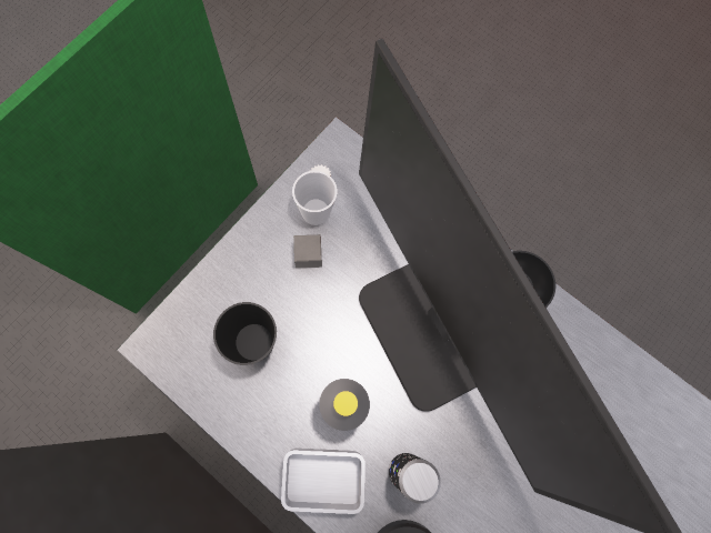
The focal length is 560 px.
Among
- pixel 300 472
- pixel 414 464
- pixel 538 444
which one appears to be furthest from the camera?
pixel 300 472

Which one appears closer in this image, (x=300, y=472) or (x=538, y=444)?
(x=538, y=444)

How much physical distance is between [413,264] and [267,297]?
9.81 inches

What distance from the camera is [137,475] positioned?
3.669 ft

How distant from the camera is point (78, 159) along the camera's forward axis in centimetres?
100.7

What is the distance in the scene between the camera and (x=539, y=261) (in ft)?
2.97

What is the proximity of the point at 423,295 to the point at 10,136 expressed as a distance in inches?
27.23

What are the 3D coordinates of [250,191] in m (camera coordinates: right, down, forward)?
(-0.341, -0.244, 1.801)

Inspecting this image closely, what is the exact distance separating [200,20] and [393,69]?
64.4 cm

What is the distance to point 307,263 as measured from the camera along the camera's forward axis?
88.6 centimetres

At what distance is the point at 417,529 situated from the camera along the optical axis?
0.79 meters

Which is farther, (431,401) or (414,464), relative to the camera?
(431,401)

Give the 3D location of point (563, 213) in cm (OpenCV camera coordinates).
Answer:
(67.4, -17.1, 184.2)

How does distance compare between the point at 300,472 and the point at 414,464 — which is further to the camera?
the point at 300,472

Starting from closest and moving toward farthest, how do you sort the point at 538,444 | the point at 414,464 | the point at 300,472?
the point at 538,444, the point at 414,464, the point at 300,472

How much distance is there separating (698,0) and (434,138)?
2113 mm

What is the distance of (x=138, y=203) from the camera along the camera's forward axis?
1.28 m

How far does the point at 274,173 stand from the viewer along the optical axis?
1831 mm

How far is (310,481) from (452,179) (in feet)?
1.70

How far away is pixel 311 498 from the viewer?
820mm

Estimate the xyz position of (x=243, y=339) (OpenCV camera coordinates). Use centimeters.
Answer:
(-17.6, 11.5, 87.4)

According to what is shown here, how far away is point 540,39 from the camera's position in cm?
201.0

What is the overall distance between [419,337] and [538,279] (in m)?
0.22
